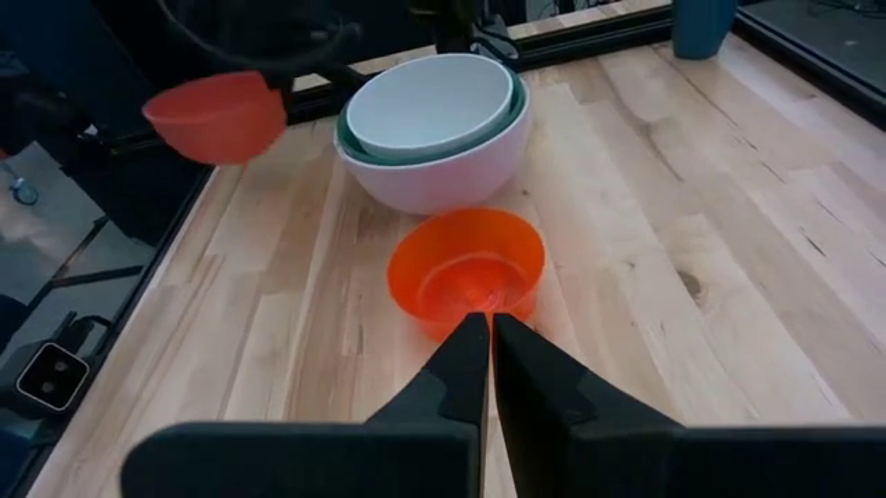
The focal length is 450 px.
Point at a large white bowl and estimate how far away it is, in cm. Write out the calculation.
Pixel: (440, 186)
Edge pixels: (362, 183), (527, 136)
Size in pixels = √((527 − 362)² + (183 − 136)²) = 172 px
Actual size ≈ 14.9 cm
Distance from the camera = focal length × actual size / size in pixels = 450 × 14.9 / 172 = 39.0 cm
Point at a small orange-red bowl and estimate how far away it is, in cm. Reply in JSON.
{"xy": [465, 264], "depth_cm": 39.1}
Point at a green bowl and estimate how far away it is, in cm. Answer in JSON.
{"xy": [349, 143], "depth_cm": 39.4}
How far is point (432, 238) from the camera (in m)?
0.381
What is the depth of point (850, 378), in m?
0.261
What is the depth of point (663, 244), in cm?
36.2
